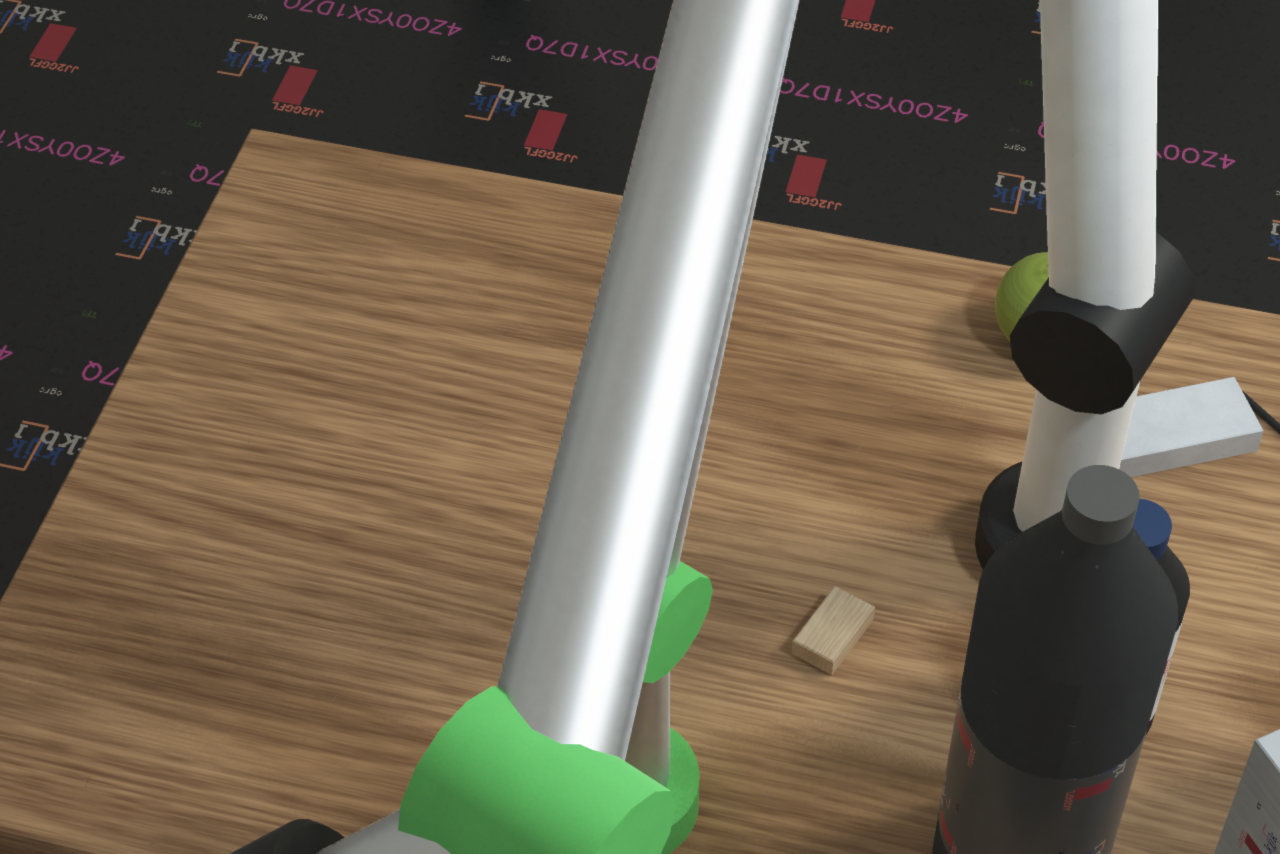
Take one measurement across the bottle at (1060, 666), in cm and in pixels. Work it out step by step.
Physical span ≈ 8.5 cm
Opposite edges: (967, 650), (1159, 684)
Apparent span = √((1159 - 967)² + (684 - 650)²) = 195 px
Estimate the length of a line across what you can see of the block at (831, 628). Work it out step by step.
Physical span ≈ 2.8 cm
Opposite edges: (813, 615), (853, 645)
Apparent span = √((853 - 813)² + (645 - 615)²) = 50 px
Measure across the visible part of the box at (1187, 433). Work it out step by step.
Physical span ≈ 4.7 cm
Opposite edges: (1178, 388), (1193, 463)
Apparent span = √((1193 - 1178)² + (463 - 388)²) = 76 px
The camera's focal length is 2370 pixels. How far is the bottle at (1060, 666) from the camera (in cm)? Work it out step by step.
Distance from the camera = focal length × physical span / apparent span = 2370 × 8.5 / 195 = 103.3 cm
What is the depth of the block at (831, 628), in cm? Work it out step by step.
Distance from the camera = focal length × physical span / apparent span = 2370 × 2.8 / 50 = 132.7 cm
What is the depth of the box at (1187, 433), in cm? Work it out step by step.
Distance from the camera = focal length × physical span / apparent span = 2370 × 4.7 / 76 = 146.6 cm
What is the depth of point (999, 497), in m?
1.333
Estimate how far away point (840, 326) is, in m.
1.463
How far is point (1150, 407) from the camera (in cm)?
139.3
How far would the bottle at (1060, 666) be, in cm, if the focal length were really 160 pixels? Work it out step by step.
Distance from the camera = focal length × physical span / apparent span = 160 × 8.5 / 195 = 7.0 cm
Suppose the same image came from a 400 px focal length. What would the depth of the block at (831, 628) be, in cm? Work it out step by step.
Distance from the camera = focal length × physical span / apparent span = 400 × 2.8 / 50 = 22.4 cm
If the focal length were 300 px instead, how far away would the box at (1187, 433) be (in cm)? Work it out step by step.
Distance from the camera = focal length × physical span / apparent span = 300 × 4.7 / 76 = 18.6 cm
